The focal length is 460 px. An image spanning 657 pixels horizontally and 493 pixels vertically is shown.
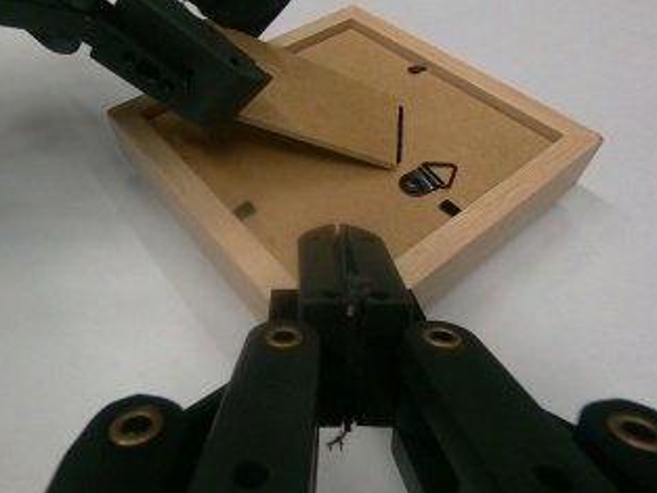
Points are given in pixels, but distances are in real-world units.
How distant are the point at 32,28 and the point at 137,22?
0.023 metres

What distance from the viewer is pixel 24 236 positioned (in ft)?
0.522

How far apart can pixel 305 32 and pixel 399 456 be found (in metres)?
0.170

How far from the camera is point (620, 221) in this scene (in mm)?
172

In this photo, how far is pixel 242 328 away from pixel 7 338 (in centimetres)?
7.4

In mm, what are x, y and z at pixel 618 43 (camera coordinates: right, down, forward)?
(149, -105, 246)

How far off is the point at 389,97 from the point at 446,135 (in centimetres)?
2.4

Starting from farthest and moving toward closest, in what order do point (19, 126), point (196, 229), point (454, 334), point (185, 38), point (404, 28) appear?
point (404, 28)
point (19, 126)
point (196, 229)
point (185, 38)
point (454, 334)

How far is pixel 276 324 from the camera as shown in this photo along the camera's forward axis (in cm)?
7.4

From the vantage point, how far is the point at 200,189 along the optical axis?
13.5 centimetres

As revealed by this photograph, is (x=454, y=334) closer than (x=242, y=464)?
No

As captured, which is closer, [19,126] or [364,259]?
[364,259]

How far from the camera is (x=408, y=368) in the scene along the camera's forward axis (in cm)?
7.0

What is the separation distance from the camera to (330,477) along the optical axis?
116 mm

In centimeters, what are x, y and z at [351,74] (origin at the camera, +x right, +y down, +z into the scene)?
(0.9, -6.7, 17.9)

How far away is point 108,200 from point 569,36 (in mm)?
245

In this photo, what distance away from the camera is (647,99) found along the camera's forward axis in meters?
0.217

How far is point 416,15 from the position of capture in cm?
26.3

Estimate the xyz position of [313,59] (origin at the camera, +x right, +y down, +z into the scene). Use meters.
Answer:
(-0.006, -0.076, 0.185)

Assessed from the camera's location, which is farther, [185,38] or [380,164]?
[380,164]

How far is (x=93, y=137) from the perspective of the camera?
0.634 ft

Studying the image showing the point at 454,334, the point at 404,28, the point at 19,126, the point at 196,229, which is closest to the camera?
the point at 454,334

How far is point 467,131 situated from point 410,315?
0.339 ft
